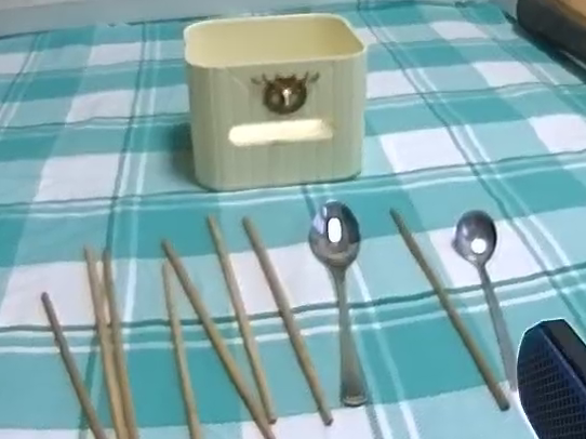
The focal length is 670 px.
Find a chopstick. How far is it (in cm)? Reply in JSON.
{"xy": [404, 230], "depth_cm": 54.4}
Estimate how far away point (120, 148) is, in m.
0.70
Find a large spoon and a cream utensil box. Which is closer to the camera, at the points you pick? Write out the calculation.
Large spoon: at (333, 236), depth ≈ 51.8 cm
Cream utensil box: at (279, 89), depth ≈ 57.2 cm
Comparison: 51.8 < 57.2
Closer: large spoon
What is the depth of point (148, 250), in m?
0.54
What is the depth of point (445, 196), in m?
0.59
